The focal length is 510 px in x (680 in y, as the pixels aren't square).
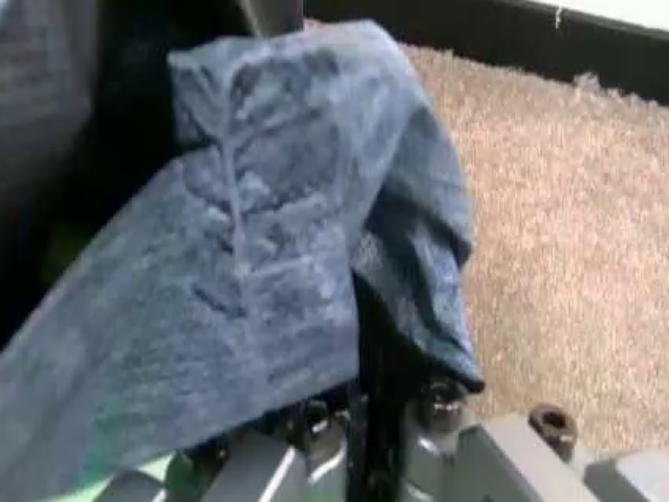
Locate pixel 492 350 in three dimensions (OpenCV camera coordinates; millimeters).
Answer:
(107, 52, 362)

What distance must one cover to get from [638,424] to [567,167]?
0.591 feet

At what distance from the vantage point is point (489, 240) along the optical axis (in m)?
0.411

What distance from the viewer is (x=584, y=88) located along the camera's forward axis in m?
0.515

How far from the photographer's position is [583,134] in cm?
48.6

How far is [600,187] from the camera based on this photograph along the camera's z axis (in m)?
0.456

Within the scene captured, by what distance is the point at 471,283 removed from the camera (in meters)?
0.388

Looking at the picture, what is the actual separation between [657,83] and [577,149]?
0.106 m

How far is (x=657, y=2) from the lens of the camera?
1.562 feet

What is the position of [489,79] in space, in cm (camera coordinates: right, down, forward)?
(14.6, -12.3, 50.9)

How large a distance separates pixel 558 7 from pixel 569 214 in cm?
15.3

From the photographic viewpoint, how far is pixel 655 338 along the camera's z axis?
386mm

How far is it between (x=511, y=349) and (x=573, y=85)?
0.252 meters

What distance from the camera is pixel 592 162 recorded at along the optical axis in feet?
1.544

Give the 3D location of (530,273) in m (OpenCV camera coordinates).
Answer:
(0.146, 0.013, 0.401)

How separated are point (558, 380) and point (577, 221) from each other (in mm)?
121

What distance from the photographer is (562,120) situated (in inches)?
19.38
